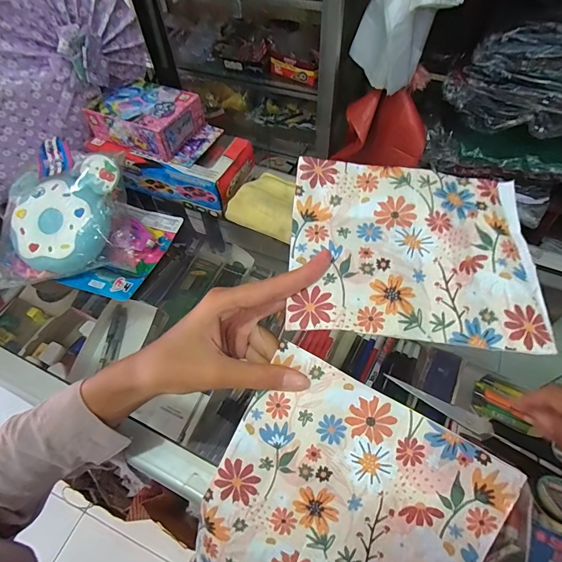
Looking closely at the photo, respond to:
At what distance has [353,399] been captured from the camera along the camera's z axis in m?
0.225

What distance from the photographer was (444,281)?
23.1cm

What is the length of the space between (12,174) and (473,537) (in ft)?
1.938

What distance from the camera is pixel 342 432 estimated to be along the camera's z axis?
226 millimetres

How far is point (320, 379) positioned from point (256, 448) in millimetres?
61

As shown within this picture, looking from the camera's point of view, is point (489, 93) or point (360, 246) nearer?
point (360, 246)

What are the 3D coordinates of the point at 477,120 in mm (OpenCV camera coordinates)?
(497, -407, 911)

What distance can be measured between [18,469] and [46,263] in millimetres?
201

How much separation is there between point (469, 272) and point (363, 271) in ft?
0.231

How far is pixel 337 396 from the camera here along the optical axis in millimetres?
228

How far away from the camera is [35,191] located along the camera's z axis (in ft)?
1.303

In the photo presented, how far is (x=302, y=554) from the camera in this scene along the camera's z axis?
227 millimetres

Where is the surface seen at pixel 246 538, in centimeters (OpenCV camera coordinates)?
(-2.2, 16.5, 23.3)

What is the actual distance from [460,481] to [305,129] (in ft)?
4.096

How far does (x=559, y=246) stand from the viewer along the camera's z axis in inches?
52.08

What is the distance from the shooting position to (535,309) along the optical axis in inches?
8.84

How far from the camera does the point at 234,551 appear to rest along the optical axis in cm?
23.6

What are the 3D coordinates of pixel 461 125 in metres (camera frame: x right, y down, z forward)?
(0.501, -0.431, 0.998)

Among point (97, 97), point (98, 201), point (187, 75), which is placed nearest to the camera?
point (98, 201)

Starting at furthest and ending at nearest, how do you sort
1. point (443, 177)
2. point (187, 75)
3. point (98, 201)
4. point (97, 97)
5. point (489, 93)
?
point (187, 75), point (489, 93), point (97, 97), point (98, 201), point (443, 177)

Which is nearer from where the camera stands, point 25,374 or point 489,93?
point 25,374

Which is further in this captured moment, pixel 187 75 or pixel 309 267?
pixel 187 75

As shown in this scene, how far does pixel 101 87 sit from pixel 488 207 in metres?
0.465
